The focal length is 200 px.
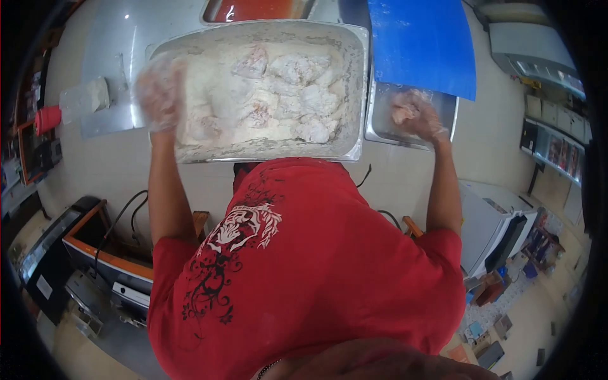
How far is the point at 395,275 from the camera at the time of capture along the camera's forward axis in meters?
0.179

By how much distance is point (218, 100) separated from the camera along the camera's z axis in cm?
43.5

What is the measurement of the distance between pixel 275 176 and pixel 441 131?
0.398 metres

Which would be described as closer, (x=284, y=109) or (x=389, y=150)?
(x=284, y=109)

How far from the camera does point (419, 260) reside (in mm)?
204

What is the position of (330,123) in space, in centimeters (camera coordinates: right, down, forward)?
(7.9, -16.9, 48.3)

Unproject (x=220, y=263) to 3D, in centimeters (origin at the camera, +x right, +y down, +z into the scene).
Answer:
(-8.4, 8.0, 18.5)

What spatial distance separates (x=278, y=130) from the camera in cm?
52.9

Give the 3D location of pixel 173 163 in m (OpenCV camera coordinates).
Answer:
(-0.235, -0.046, 0.306)

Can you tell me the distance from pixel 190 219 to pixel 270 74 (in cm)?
39.3

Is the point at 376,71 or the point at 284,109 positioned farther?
the point at 284,109

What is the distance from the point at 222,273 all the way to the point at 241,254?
0.100 feet

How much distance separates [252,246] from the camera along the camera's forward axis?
20.2cm

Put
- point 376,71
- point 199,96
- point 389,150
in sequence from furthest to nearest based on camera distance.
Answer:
point 389,150 > point 199,96 > point 376,71

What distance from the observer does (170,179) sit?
11.98 inches

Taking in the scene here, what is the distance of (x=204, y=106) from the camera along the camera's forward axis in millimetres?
473

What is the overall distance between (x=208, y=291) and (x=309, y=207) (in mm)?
164

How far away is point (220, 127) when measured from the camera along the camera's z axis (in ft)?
1.503

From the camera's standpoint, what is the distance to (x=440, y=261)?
0.721 ft

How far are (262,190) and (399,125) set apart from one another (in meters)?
0.415

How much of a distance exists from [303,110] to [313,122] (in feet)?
0.133

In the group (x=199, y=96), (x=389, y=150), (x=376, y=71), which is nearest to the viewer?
(x=376, y=71)

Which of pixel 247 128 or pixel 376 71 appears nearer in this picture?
pixel 376 71
